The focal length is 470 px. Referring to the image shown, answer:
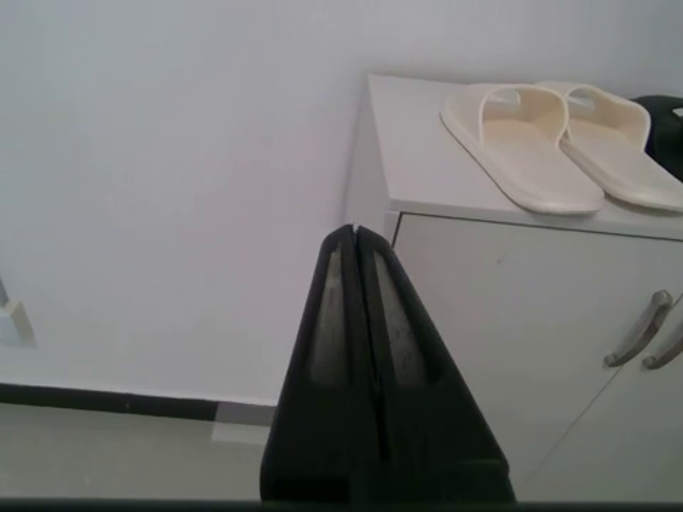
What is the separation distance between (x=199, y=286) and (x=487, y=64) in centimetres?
43.2

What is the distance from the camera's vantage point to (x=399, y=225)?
0.27 m

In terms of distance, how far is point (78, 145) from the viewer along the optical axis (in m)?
0.48

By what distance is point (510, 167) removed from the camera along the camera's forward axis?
294 millimetres

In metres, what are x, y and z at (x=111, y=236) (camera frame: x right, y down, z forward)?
(-0.287, -0.024, 0.555)

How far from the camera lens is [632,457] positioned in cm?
46.3

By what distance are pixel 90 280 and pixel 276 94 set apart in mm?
358

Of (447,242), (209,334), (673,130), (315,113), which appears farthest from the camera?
(209,334)

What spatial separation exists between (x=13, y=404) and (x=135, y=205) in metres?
0.49

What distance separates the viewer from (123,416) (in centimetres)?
75.9

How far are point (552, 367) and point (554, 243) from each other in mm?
128

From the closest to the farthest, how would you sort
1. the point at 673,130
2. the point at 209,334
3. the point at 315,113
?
the point at 673,130, the point at 315,113, the point at 209,334

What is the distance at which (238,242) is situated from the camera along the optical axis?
1.862 feet

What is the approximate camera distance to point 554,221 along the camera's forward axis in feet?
0.92

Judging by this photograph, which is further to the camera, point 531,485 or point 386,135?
point 531,485

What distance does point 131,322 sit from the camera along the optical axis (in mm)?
645

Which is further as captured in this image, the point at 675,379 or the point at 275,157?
the point at 275,157

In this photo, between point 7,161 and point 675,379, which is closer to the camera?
point 675,379

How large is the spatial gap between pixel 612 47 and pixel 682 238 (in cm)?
26.5

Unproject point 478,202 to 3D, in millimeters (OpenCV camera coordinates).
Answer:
(79, -31, 272)

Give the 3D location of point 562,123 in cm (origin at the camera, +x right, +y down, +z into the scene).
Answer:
(15.3, -9.3, 32.9)

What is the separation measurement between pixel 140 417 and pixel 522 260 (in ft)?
2.33

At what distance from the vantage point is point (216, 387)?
0.74 m
